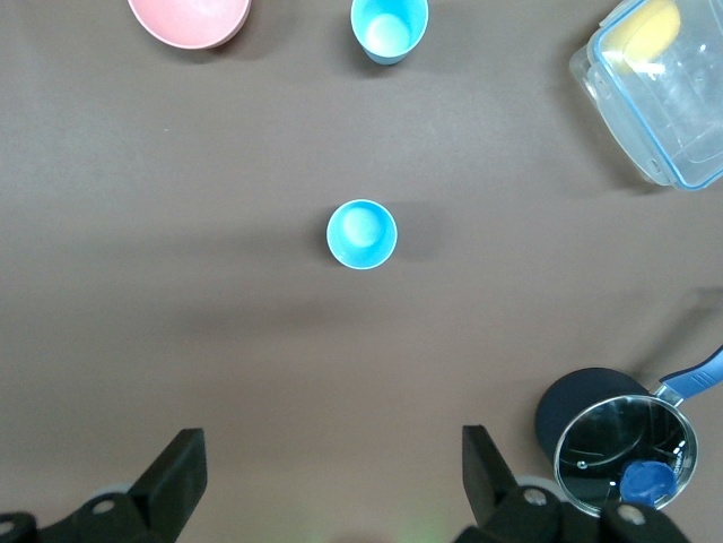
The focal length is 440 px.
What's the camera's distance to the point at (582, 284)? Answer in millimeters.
Measured from the camera, the point at (582, 284) is 565 mm away.

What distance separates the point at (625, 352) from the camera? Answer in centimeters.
Relative to the camera, the point at (625, 352) sits at a depth of 58.4 cm.

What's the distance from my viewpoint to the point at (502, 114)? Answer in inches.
In this image, the depth of the point at (502, 114) is roughly 20.5 in.

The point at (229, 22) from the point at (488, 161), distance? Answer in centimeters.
Going straight from the point at (229, 22) to the point at (488, 161) covers 34.5 cm.

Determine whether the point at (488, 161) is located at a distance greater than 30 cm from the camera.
yes

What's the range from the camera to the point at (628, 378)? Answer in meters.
From the lens, the point at (628, 378) is about 0.576 m away.

